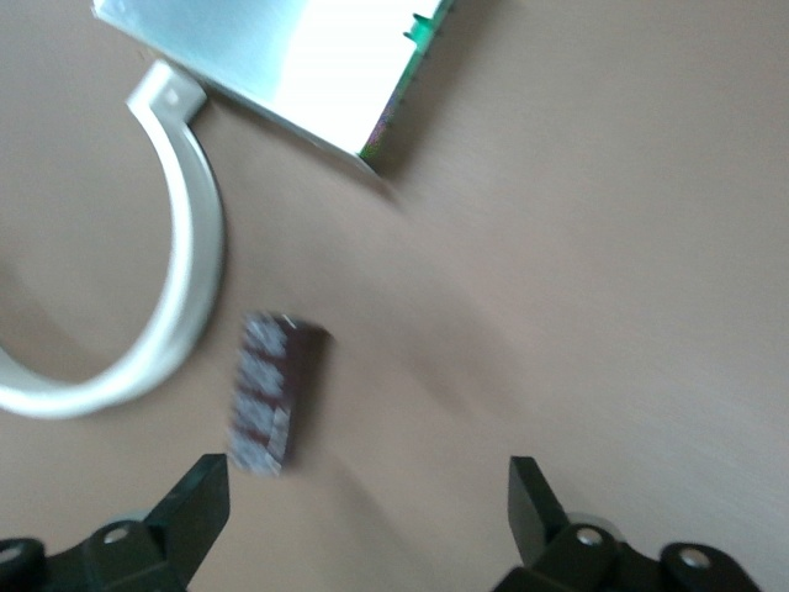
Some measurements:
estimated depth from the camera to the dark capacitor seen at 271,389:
19.1 centimeters.
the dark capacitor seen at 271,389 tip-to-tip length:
6.5 centimeters.
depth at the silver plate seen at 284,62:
17.7 centimeters.
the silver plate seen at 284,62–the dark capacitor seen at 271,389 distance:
12.5 centimeters.
